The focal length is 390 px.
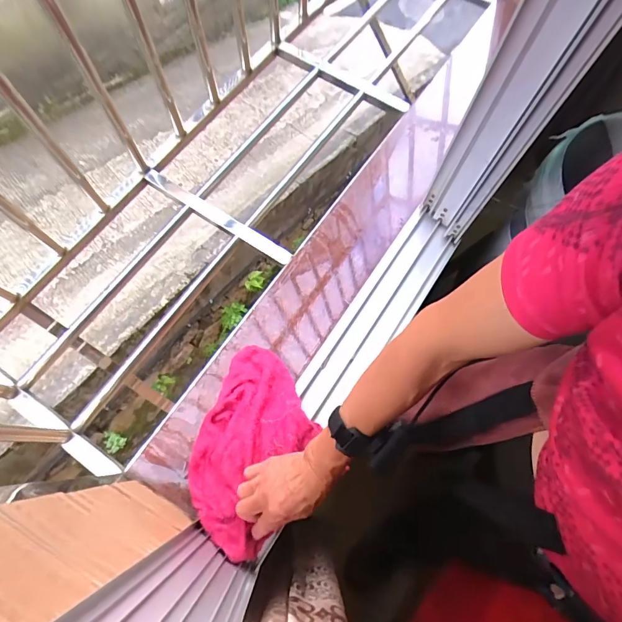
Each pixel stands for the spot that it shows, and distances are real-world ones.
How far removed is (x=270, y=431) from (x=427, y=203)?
18.37 inches

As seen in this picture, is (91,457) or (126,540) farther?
(91,457)

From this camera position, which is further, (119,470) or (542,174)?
(542,174)

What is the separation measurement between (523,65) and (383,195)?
34.9cm

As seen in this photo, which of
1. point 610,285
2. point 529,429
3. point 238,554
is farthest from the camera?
point 238,554

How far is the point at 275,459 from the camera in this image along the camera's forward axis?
0.510 m

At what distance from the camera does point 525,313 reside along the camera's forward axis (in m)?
0.254

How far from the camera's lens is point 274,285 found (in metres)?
0.684

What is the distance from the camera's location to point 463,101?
3.927 feet

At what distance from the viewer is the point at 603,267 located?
20.0 centimetres

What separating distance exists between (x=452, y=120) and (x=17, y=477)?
160.9cm

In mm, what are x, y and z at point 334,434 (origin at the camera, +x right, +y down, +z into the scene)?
(27, 141, 441)

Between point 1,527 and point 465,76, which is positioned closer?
point 1,527

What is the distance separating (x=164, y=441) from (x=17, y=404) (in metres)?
0.257

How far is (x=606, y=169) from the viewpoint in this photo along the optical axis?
20.4cm

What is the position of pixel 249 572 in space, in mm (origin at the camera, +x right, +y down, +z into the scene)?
(-77, 328, 488)

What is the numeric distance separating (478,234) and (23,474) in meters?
1.364

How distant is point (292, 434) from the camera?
1.743ft

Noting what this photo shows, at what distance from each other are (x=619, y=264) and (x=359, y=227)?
56.7 cm

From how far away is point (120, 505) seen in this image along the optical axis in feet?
1.490

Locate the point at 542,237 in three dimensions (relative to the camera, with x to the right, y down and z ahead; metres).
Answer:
(0.145, -0.046, 0.243)

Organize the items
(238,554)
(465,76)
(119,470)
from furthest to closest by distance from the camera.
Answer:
1. (465,76)
2. (119,470)
3. (238,554)

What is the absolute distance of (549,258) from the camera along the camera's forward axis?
0.774 ft
